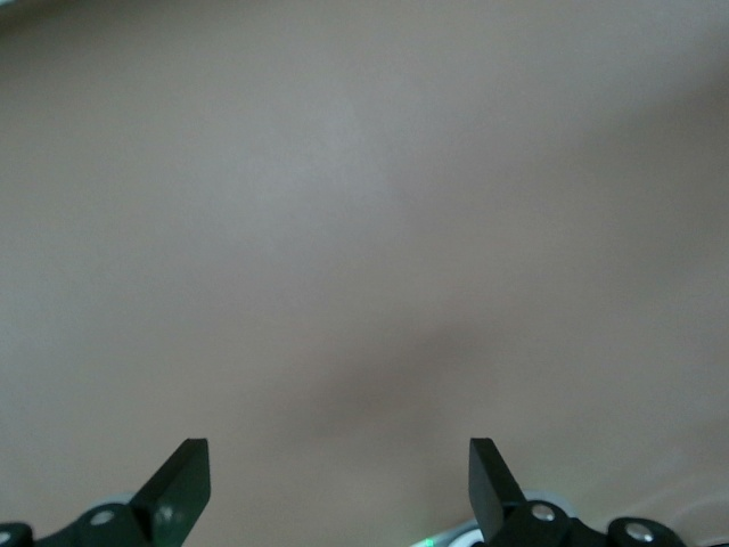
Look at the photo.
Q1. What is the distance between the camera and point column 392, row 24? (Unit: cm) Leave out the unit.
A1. 53.7

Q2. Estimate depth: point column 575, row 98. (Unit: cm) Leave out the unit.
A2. 55.1

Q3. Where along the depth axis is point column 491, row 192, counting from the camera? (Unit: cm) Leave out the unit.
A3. 57.0

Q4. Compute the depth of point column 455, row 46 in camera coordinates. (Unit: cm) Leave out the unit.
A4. 54.1

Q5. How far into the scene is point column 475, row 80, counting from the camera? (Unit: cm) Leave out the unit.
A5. 54.8

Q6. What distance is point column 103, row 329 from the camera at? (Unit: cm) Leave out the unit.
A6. 58.7

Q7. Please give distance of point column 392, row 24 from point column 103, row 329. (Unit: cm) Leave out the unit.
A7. 54.3

